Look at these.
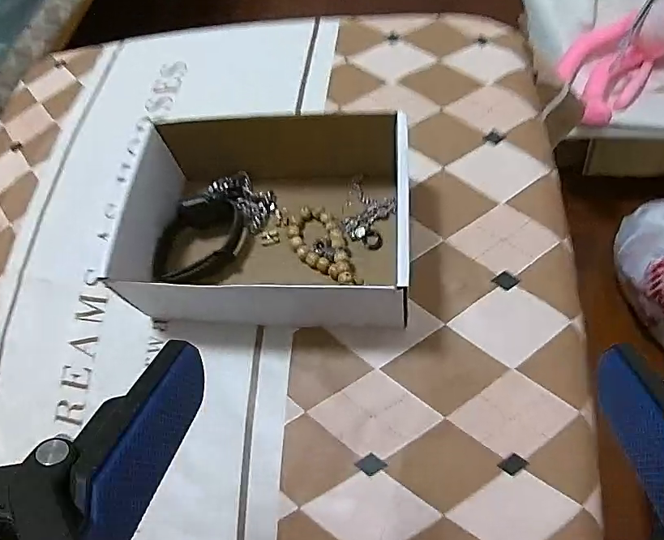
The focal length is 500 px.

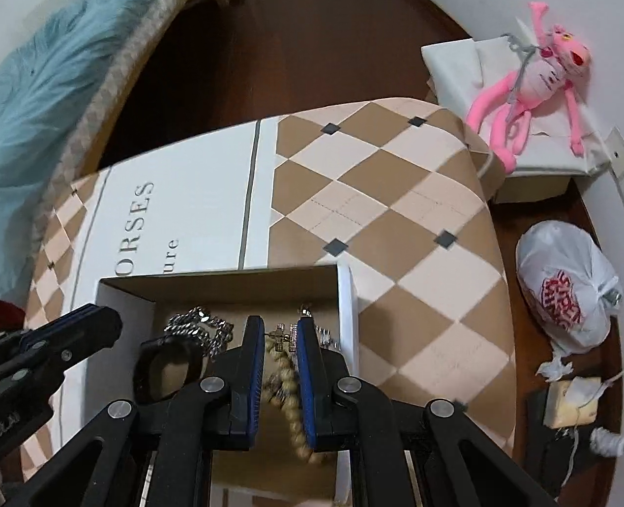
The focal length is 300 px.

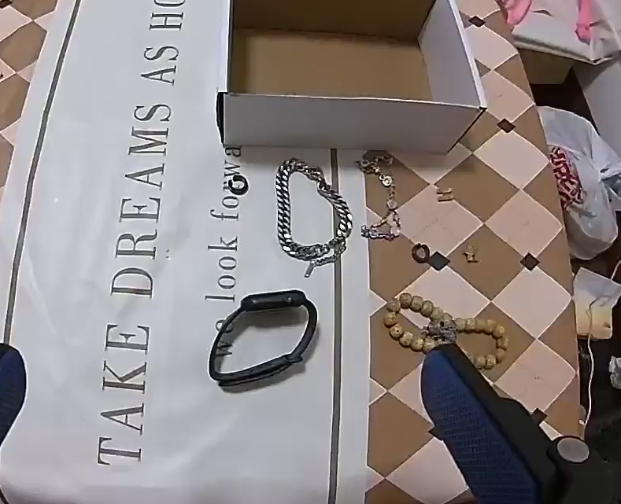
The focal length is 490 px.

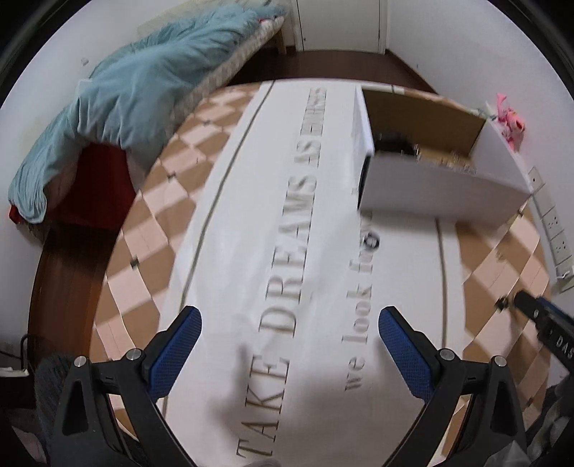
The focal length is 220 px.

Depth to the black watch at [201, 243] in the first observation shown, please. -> 36.0 cm
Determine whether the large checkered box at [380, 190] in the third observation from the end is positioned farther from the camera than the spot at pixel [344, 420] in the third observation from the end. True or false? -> true
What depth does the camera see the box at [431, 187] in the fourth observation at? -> 14.4 cm
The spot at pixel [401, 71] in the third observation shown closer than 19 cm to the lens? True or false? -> false
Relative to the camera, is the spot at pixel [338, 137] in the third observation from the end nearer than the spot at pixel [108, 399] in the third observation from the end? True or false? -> false
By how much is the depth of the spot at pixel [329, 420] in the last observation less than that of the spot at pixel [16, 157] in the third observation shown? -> 19.3 cm
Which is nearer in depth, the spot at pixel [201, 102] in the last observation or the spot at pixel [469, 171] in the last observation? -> the spot at pixel [469, 171] in the last observation
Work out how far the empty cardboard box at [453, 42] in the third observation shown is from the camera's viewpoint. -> 33.6 cm
